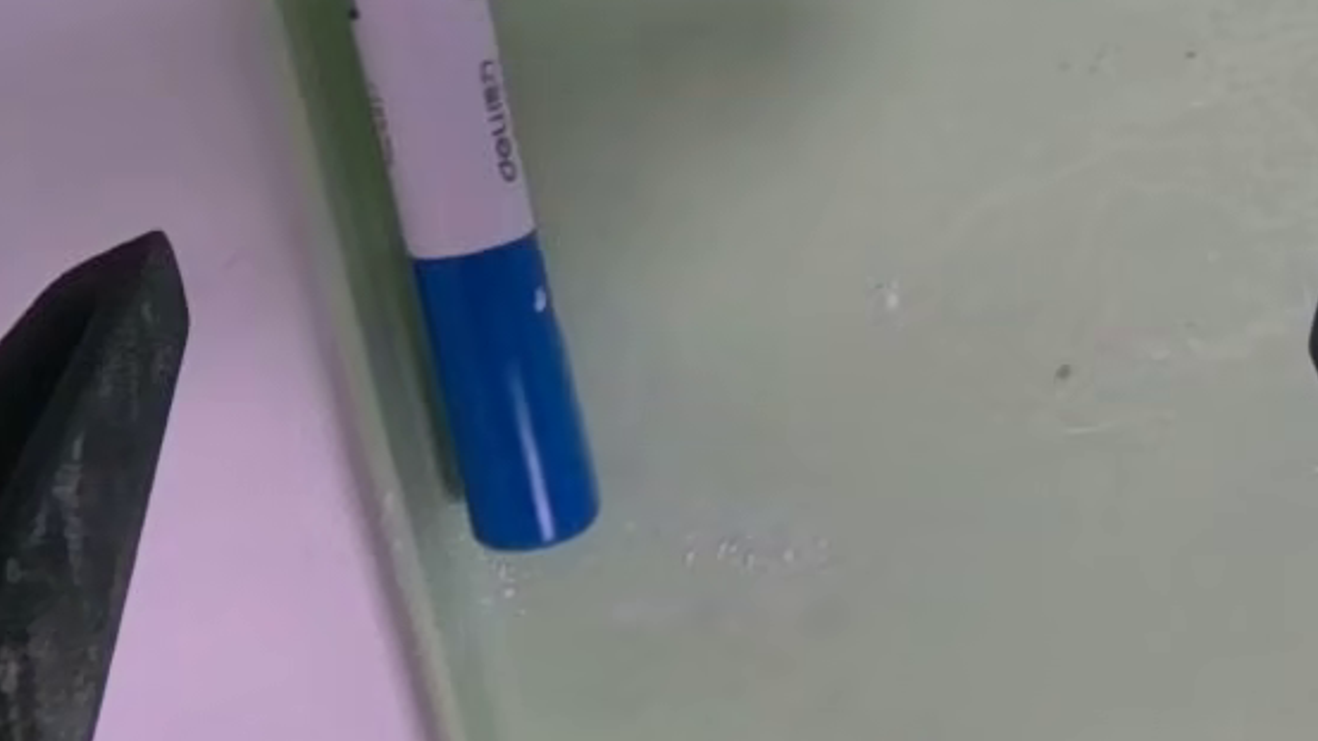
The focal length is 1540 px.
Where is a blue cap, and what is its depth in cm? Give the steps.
Pixel: (504, 372)
Edge pixels: (474, 254), (542, 547)
Size in pixels = √((542 - 474)² + (547 - 254)²) = 301 px
True size ≈ 3.7 cm
Distance from the camera = focal length · true size / size in pixels = 1540 · 3.7 / 301 = 18.9 cm
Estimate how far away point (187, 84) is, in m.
0.189
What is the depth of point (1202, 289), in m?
0.198
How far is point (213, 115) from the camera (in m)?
0.190
